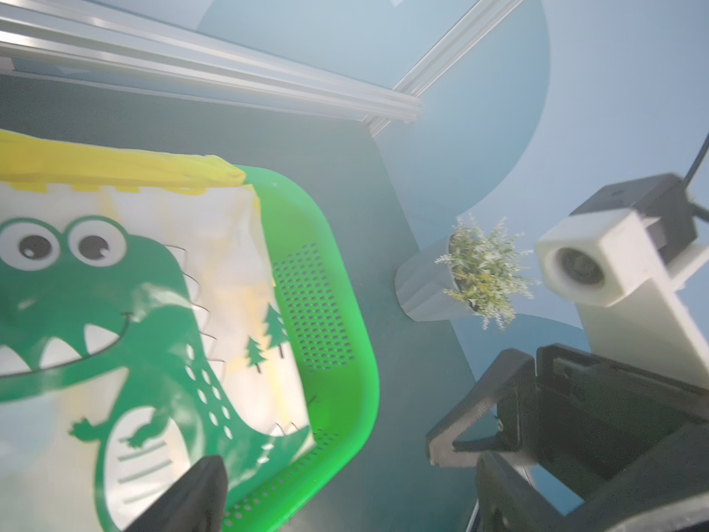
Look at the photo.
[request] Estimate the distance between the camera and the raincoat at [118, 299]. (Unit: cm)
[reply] That's 17.6 centimeters.
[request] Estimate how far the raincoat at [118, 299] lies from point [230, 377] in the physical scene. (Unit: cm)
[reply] That's roughly 8.3 centimeters.
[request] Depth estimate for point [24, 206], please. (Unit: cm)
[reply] 16.0 centimeters from the camera.
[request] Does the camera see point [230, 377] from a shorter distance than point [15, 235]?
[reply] no
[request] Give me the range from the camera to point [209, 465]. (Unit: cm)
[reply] 8.2 centimeters or so.
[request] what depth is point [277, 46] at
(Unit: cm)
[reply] Somewhere near 39.1 centimeters.
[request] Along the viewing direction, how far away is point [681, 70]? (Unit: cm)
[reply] It's roughly 42.4 centimeters from the lens.
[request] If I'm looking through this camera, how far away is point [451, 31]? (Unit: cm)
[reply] 52.3 centimeters from the camera.
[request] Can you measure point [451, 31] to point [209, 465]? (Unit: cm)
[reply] It's about 65.0 centimeters.
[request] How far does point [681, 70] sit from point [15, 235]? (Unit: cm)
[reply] I get 72.9 centimeters.
